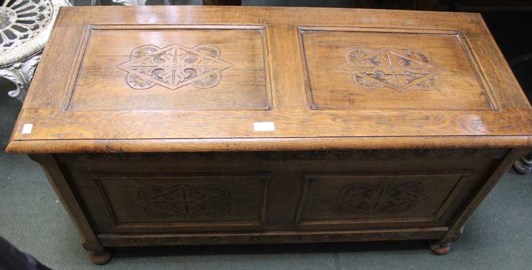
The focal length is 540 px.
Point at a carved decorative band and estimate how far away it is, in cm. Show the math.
Position in the image: (290, 155)
Endpoints: (57, 155), (504, 152)
Span in the image = √((504 − 57)² + (155 − 152)²) = 447 px
Real span ≈ 92.1 cm
Distance = focal length × real span ÷ span in the image = 540 × 92.1 ÷ 447 = 111.3 cm
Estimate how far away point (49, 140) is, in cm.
102.7
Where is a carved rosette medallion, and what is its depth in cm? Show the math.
Position in the image: (174, 66)
Endpoints: (116, 67), (231, 65)
Span in the image = √((231 − 116)² + (67 − 65)²) = 115 px
Real span ≈ 25.2 cm
Distance = focal length × real span ÷ span in the image = 540 × 25.2 ÷ 115 = 118.3 cm
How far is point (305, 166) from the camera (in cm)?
113.8
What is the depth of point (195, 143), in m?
1.04
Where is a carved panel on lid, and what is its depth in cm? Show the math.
Position in the image: (171, 70)
Endpoints: (74, 74), (267, 66)
Span in the image = √((267 − 74)² + (74 − 66)²) = 193 px
Real span ≈ 42.1 cm
Distance = focal length × real span ÷ span in the image = 540 × 42.1 ÷ 193 = 117.8 cm
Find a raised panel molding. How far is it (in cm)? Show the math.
Position in the image: (184, 200)
Endpoints: (101, 198), (266, 200)
Span in the image = √((266 − 101)² + (200 − 198)²) = 165 px
Real span ≈ 37.5 cm
Distance = focal length × real span ÷ span in the image = 540 × 37.5 ÷ 165 = 122.7 cm
